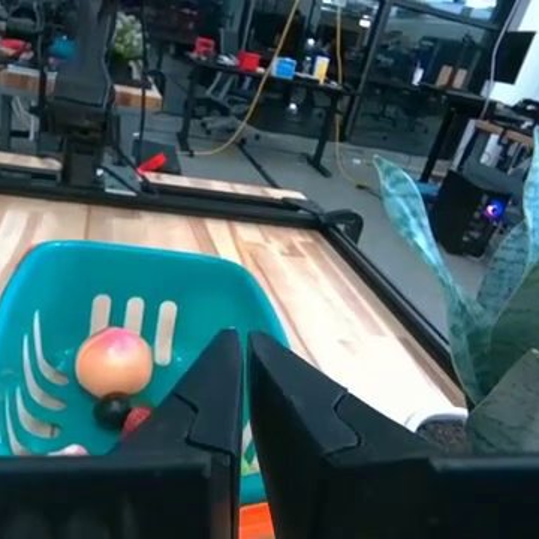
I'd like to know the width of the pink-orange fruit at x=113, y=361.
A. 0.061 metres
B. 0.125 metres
A
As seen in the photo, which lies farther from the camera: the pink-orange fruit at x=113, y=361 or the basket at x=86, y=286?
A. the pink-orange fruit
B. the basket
B
